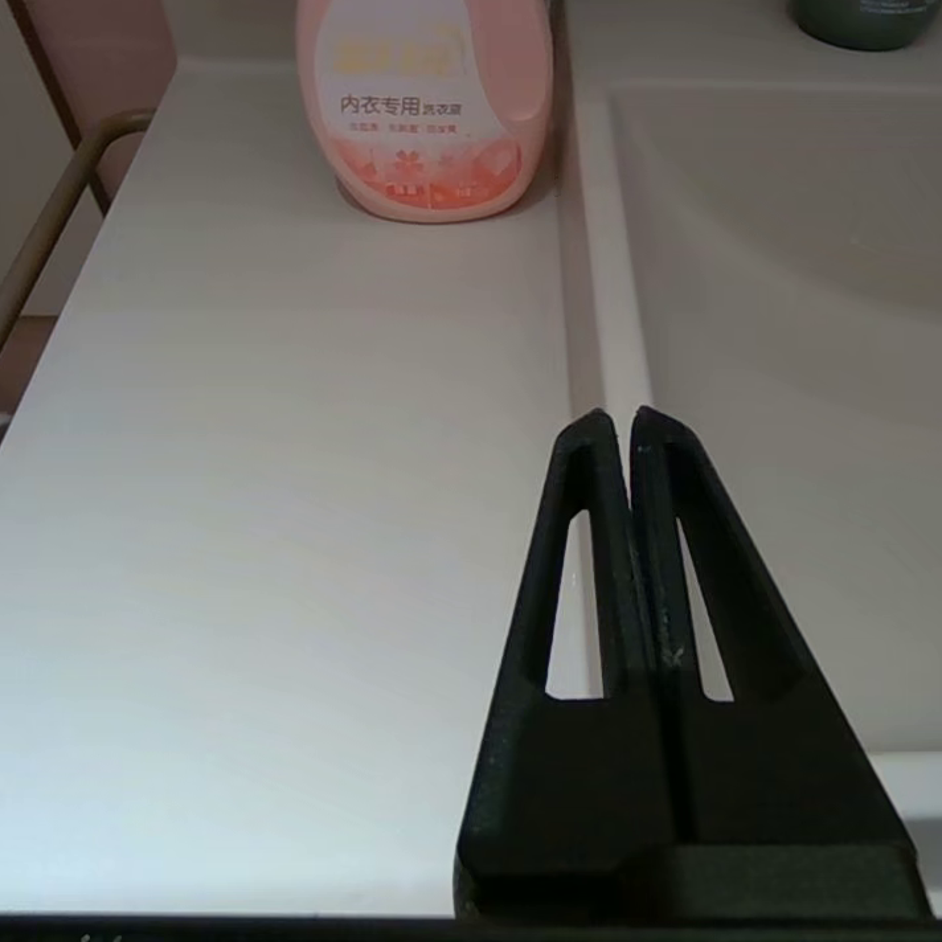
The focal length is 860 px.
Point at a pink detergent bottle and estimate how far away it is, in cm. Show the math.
Pixel: (424, 60)
Opposite edges: (306, 106), (549, 106)
Size in the image = 549 - 306 = 243 px
Physical size: about 11.5 cm
Depth = focal length * physical size / size in the image = 860 * 11.5 / 243 = 40.7 cm
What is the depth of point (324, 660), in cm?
30.8
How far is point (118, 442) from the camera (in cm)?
36.4
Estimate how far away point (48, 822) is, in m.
0.27
